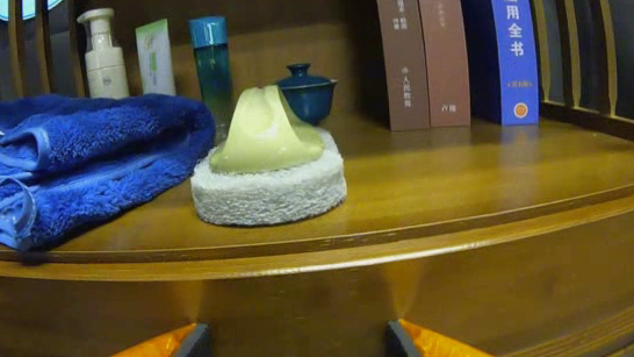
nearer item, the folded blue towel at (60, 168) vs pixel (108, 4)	folded blue towel at (60, 168)
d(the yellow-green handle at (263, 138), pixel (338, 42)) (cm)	33.5
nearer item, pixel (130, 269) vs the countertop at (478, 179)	pixel (130, 269)
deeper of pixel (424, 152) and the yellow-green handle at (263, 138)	pixel (424, 152)
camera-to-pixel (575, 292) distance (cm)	13.5
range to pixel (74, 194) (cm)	15.8
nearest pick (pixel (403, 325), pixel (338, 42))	pixel (403, 325)
